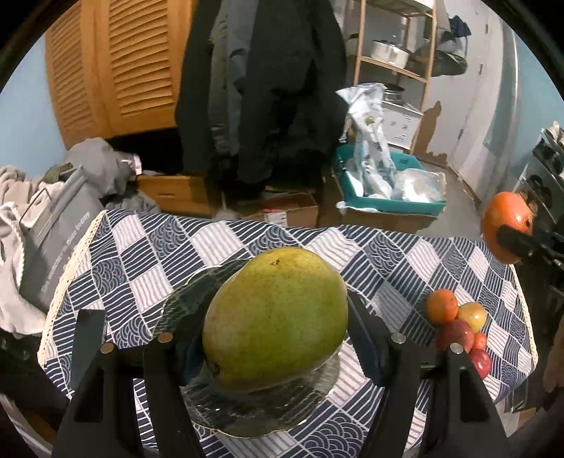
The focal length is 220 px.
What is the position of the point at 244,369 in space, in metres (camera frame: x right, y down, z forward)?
(-0.013, 0.049, 0.068)

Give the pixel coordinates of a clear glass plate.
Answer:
[254,412]

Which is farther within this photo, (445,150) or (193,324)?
(445,150)

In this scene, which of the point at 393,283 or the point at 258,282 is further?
the point at 393,283

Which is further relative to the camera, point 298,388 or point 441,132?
point 441,132

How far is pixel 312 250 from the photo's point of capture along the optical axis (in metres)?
0.363

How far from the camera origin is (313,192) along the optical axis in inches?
31.90

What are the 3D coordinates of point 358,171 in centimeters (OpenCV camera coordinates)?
(23.0, -19.5, 59.0)

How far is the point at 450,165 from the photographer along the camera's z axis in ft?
4.778

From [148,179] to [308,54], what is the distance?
0.741 meters

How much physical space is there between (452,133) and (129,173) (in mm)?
2236

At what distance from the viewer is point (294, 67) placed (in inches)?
15.37

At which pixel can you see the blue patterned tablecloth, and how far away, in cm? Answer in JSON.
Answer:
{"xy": [388, 257], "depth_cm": 36.9}

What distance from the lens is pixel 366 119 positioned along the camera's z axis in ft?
1.501

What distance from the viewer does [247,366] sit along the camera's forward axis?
0.068 meters

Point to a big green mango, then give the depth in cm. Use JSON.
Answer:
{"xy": [278, 321], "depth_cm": 7.1}

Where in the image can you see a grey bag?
(56,239)

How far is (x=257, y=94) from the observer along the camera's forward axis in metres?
0.410

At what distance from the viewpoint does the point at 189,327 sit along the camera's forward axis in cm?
7.8

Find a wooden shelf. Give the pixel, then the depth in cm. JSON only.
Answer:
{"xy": [392, 67], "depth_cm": 50.8}

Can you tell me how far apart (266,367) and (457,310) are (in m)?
0.378

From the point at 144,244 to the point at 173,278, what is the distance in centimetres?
10.8
